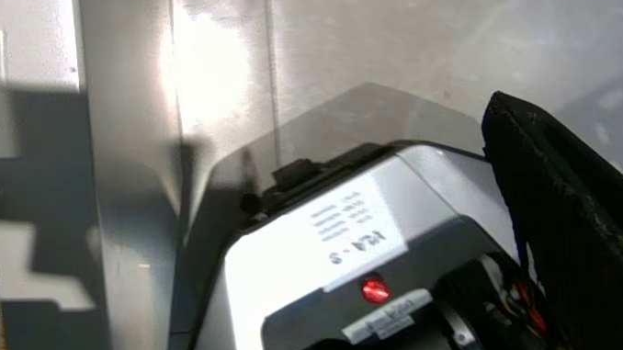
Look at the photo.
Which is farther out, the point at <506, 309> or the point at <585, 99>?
point at <585, 99>
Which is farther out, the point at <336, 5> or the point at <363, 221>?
point at <336, 5>
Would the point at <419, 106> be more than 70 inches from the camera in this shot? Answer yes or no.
no
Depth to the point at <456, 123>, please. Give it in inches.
35.8
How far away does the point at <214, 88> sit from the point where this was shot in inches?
33.2
